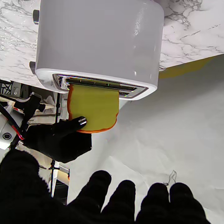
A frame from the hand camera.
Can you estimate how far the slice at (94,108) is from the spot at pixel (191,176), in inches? Roughly 20.0in.
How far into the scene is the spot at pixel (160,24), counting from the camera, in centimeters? Roughly 32.1cm.
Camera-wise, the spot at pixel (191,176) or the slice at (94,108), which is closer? The slice at (94,108).
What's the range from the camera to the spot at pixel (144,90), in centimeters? Roughly 32.7cm.
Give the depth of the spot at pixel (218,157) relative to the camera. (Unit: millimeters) Roughly 584mm.
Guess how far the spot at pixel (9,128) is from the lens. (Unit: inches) Roughly 11.3in.
